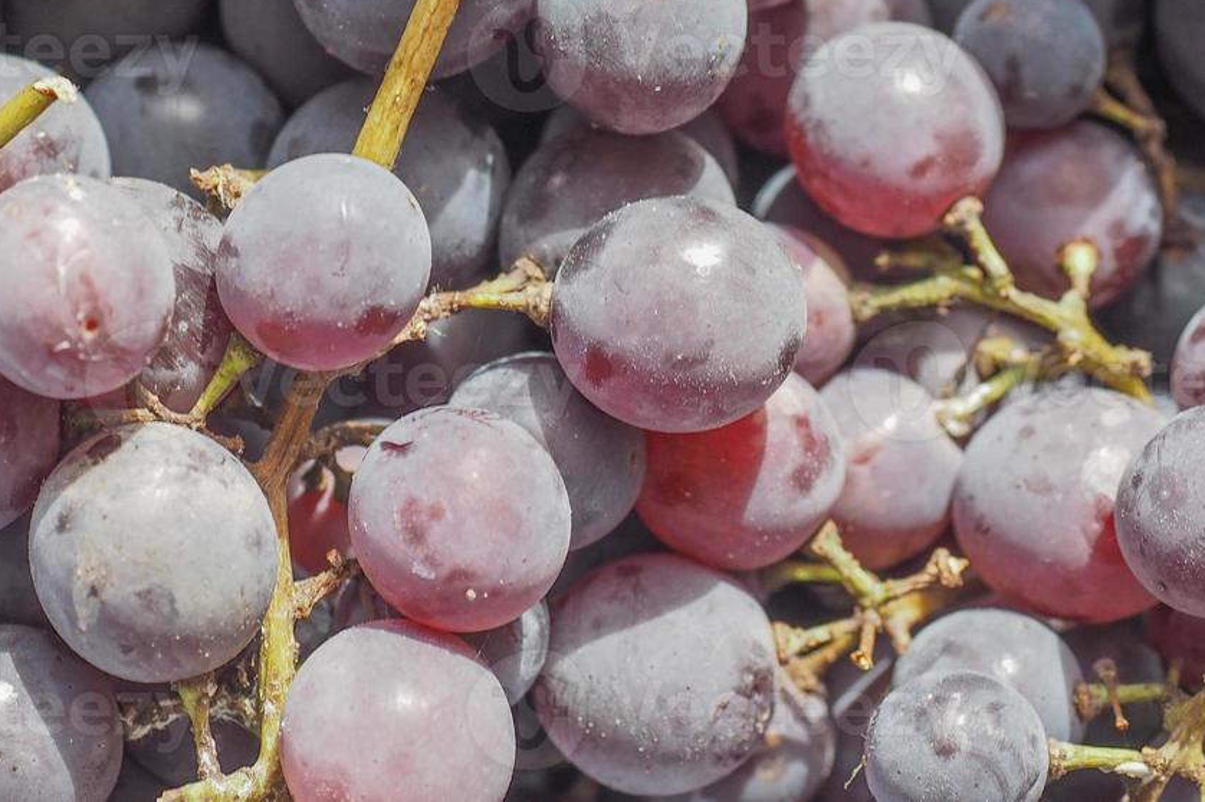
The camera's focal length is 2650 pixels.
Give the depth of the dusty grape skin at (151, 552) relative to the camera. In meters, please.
0.177 meters from the camera.

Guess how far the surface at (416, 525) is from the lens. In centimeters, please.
Approximately 18.2 centimeters.

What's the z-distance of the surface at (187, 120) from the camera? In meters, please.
Roughly 0.215 meters.

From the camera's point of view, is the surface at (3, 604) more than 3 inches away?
Yes.

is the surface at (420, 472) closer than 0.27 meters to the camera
Yes.

